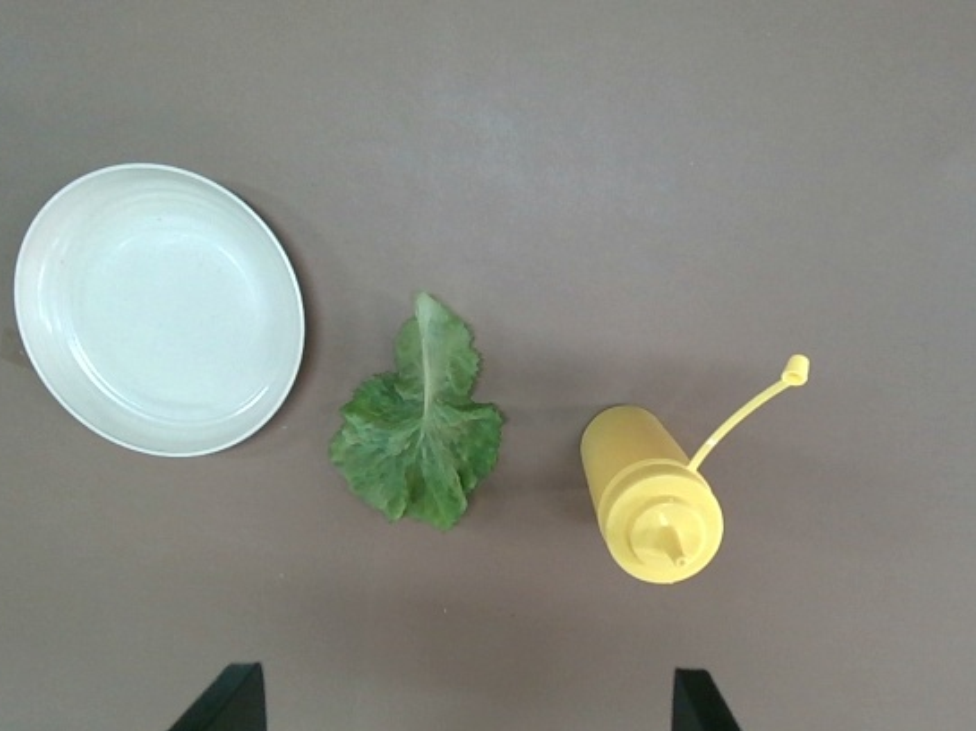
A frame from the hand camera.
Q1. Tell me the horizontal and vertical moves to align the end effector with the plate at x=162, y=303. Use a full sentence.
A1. Relative to where the gripper currently aims, the plate lies 24.1 cm left and 11.3 cm up.

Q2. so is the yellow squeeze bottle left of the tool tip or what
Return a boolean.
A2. false

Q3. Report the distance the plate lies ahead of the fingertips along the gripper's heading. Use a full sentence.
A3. The remaining forward travel before the fingers are even with the plate is 34.2 cm.

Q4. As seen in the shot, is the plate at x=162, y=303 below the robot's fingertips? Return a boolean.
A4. False.

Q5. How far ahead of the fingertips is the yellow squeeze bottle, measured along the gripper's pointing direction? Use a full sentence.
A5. In the pointing direction, the distance still to close between the jaws and the yellow squeeze bottle is 18.4 cm.

